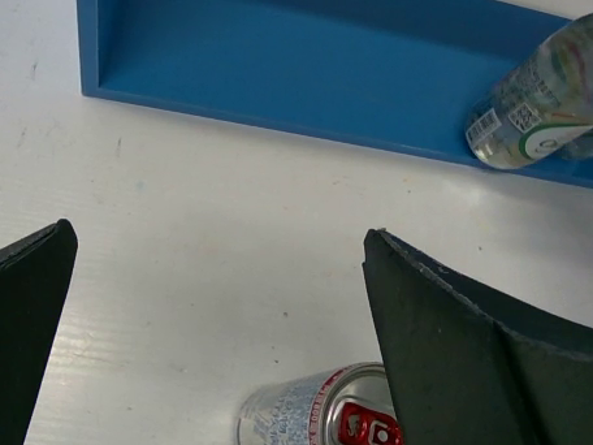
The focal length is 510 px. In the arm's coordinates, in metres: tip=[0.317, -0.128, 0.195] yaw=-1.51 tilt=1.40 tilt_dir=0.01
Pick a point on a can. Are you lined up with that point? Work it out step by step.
Can: at (324, 428)
Going straight down, the gripper lands at: (147, 350)
Gap right in the image: about 0.053 m
Gap up in the image: about -0.047 m
Image right, in the arm's axes = (cos(yaw), sin(yaw)) = (cos(-1.51), sin(-1.51)) = (0.061, -0.998)
Image up, in the arm's axes = (-sin(yaw), cos(yaw)) = (0.998, 0.061)
Move = gap right * image right + gap up * image up = 0.053 * (0.061, -0.998) + (-0.047) * (0.998, 0.061) = (-0.044, -0.056) m
Goal = tip + move = (0.317, -0.128) + (-0.044, -0.056) = (0.273, -0.184) m
Distance to move = sqrt((-0.044)^2 + (-0.056)^2) = 0.071 m
Lined up (within 0.02 m)? 0.071 >= 0.02, so no
